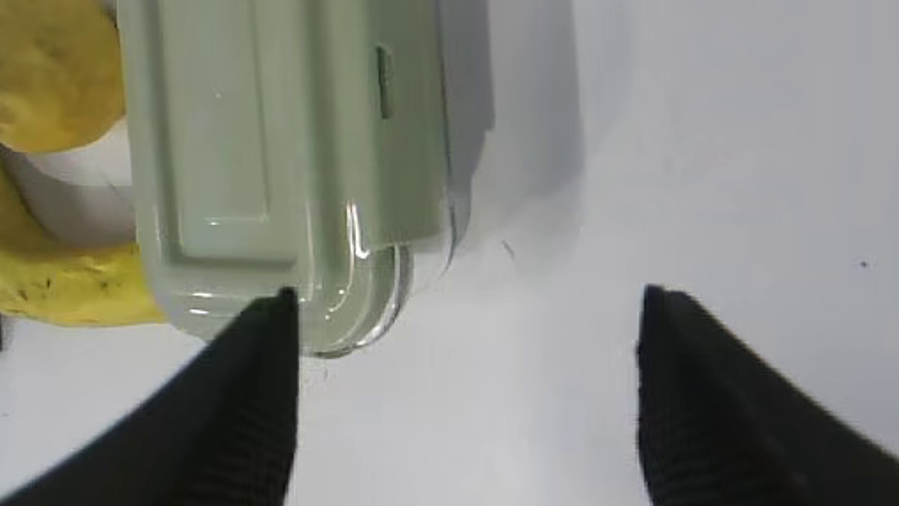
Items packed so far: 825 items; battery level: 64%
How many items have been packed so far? So far, 825 items have been packed.
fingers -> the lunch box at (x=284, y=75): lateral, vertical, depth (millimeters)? left by 45 mm; up by 1 mm; forward by 119 mm
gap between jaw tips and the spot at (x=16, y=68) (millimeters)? approx. 265 mm
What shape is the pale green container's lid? Rectangular with rounded corners
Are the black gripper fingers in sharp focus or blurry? Blurry
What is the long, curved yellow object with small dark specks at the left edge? It is a banana.
